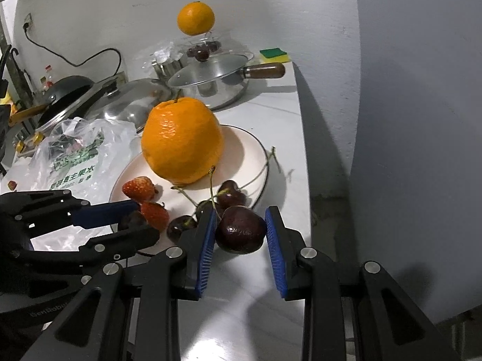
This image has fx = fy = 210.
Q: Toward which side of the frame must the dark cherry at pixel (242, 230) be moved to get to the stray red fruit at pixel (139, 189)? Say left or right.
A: left
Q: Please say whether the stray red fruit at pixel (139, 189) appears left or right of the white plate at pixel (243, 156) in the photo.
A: left
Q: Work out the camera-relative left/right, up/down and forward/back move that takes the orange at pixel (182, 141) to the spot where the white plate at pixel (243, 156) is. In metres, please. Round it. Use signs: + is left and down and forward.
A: (-0.06, 0.01, 0.06)
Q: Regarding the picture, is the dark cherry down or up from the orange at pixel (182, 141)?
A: down
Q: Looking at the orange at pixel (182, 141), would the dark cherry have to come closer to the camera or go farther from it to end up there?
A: farther
